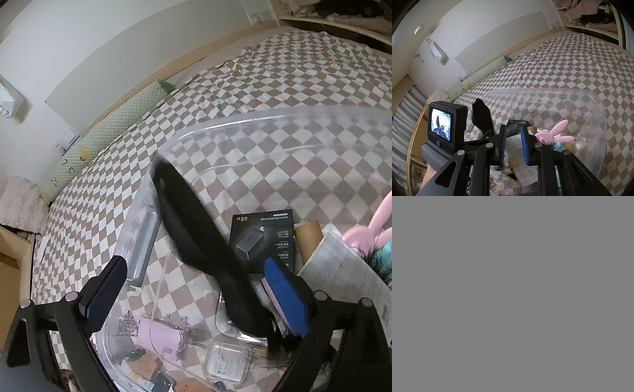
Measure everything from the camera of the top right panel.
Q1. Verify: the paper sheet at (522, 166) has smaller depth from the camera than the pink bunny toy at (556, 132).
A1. Yep.

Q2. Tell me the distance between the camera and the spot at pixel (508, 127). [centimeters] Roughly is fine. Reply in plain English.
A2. 39 cm or so.

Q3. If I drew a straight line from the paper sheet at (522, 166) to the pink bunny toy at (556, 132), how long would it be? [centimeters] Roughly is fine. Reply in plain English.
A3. roughly 14 cm

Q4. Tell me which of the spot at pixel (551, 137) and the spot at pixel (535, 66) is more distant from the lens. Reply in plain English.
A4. Farther: the spot at pixel (535, 66)

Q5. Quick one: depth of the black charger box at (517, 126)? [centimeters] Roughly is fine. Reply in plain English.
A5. Around 37 cm.

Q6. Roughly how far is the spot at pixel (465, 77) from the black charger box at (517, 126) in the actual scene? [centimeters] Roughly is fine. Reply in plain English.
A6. I get 102 cm.

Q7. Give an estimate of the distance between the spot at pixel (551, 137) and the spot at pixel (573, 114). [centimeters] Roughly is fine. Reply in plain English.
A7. Around 15 cm, point to point.

